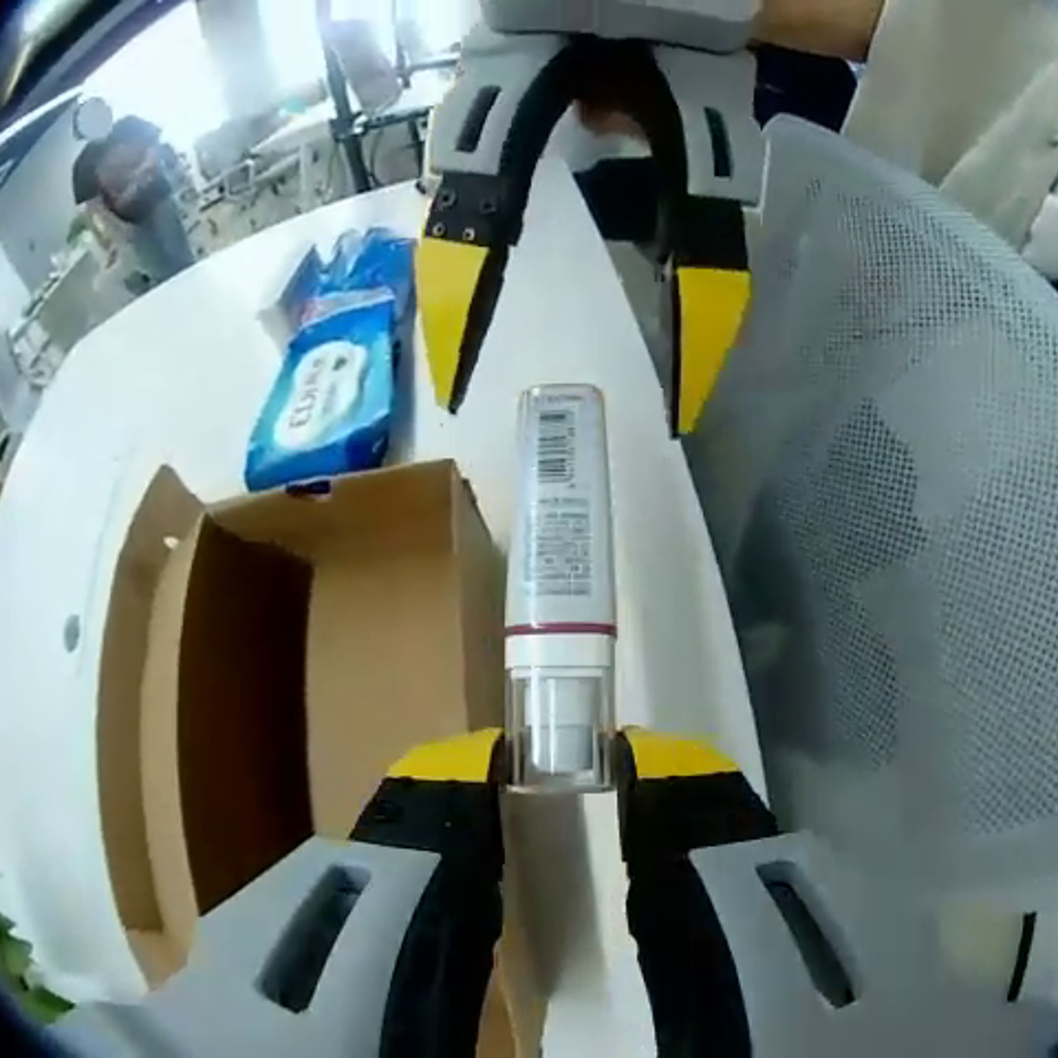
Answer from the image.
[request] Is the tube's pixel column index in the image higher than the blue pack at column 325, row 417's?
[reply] Yes.
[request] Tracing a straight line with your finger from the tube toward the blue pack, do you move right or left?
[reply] Left.
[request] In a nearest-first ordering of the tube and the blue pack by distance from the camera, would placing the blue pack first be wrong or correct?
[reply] Wrong.
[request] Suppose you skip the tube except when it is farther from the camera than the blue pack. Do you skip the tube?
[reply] Yes.
